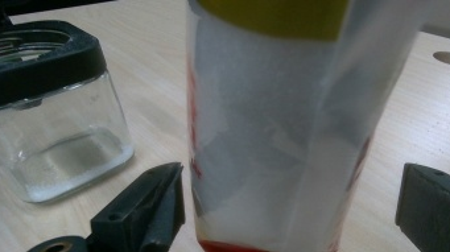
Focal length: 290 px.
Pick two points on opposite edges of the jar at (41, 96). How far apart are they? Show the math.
Actual size ≈ 10.3 cm
Edges: (18, 24), (72, 189)
Apparent size = √((72 − 18)² + (189 − 24)²) = 174 px
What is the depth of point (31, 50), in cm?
17.2
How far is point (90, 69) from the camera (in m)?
0.15
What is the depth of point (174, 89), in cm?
29.1
